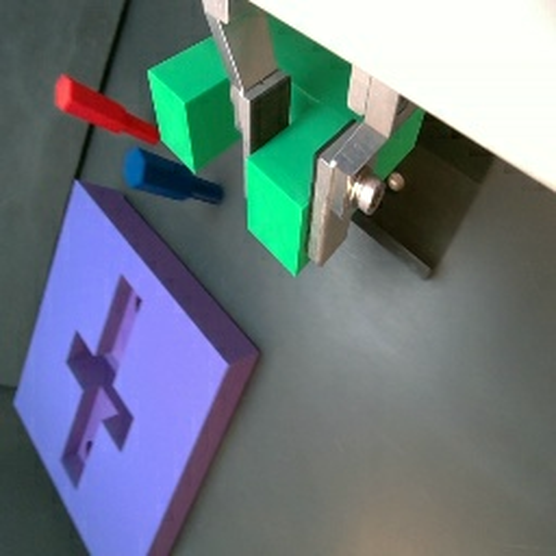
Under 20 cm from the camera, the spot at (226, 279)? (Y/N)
N

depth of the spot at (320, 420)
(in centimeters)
About 28.6 cm

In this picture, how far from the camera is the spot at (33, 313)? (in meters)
About 0.467 m

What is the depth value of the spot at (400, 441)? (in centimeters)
About 25.6 cm

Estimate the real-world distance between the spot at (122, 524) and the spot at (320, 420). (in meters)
About 0.206 m

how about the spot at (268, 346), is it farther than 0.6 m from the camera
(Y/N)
N

